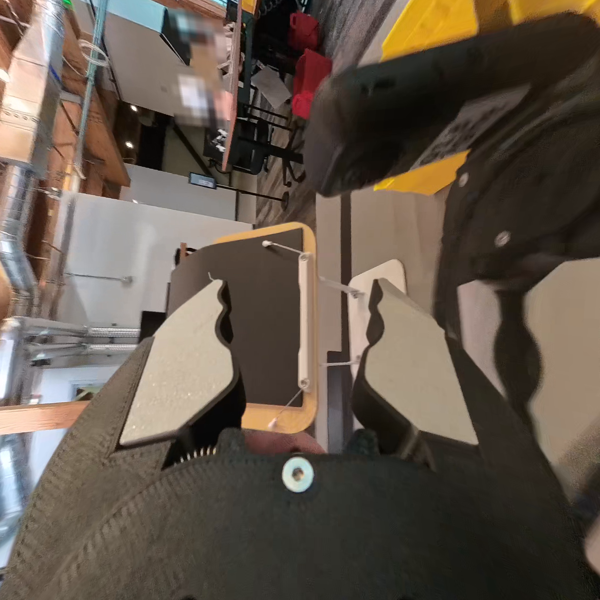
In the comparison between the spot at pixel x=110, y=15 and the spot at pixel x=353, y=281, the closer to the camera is the spot at pixel x=353, y=281.
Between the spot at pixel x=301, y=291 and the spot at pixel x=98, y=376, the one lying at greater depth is the spot at pixel x=98, y=376.
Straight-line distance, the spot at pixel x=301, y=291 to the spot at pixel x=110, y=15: 7.56 meters.
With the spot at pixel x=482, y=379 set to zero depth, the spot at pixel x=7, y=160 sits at 2.37 meters.
